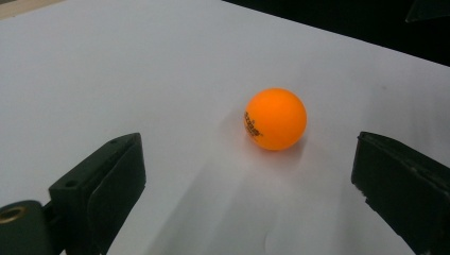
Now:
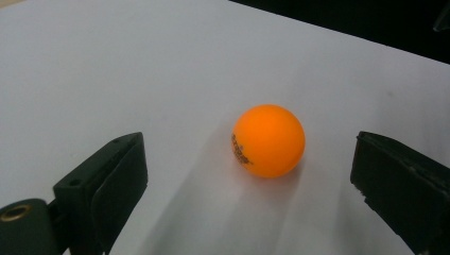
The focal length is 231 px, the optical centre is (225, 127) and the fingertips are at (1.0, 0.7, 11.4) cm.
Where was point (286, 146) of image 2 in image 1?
[291, 120]
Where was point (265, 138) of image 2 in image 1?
[273, 114]
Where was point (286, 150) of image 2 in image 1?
[291, 124]
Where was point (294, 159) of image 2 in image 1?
[298, 133]
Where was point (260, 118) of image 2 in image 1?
[269, 98]
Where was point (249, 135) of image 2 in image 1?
[260, 112]
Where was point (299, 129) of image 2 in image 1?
[303, 109]
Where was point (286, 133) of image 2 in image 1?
[291, 111]
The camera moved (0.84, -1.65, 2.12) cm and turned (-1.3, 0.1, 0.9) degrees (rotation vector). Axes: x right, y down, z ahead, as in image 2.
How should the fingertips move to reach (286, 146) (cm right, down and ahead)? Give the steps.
Match in image 1: (291, 120)
Lens distortion: small
With the camera's turn undone = (291, 120) rotated by (1.3, -0.1, -0.9) degrees = (290, 114)
Parallax in y = 114 - 146 = -32 px
Pixels from centre = 114 - 127 = -13 px
Depth = (focal length × move down - pixels from centre × move ahead) / parallax = (231 × (-1.65) - (-13) × 2.12) / (-32) = (-381.15 - (-27.56)) / (-32) = -353.59 / (-32) = 11.0 cm
Right of the camera = (x - centre x) × depth / focal length = (286 - 225) × 11.0 / 231 = 2.9 cm
Down from the camera = (y - centre y) × depth / focal length = (146 - 127) × 11.0 / 231 = 0.9 cm
Offset = (right, down, depth) - fingertips = (2.9, 0.9, 11.0) - (1.0, 0.7, 11.4) = (1.9, 0.2, -0.4) cm
Between the fingers? yes
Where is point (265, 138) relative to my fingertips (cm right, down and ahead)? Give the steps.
Match in image 1: (273, 114)
Lens distortion: small
With the camera's turn undone = (273, 114) rotated by (1.3, -0.1, -0.9) degrees = (272, 108)
Parallax in y = 108 - 138 = -30 px
Pixels from centre = 108 - 127 = -19 px
Depth = (focal length × move down - pixels from centre × move ahead) / parallax = (231 × (-1.65) - (-19) × 2.12) / (-30) = (-381.15 - (-40.28)) / (-30) = -340.87 / (-30) = 11.4 cm
Right of the camera = (x - centre x) × depth / focal length = (265 - 225) × 11.4 / 231 = 2.0 cm
Down from the camera = (y - centre y) × depth / focal length = (138 - 127) × 11.4 / 231 = 0.5 cm
Offset = (right, down, depth) - fingertips = (2.0, 0.5, 11.4) - (1.0, 0.7, 11.4) = (1.0, -0.2, 0.0) cm
Between the fingers? yes
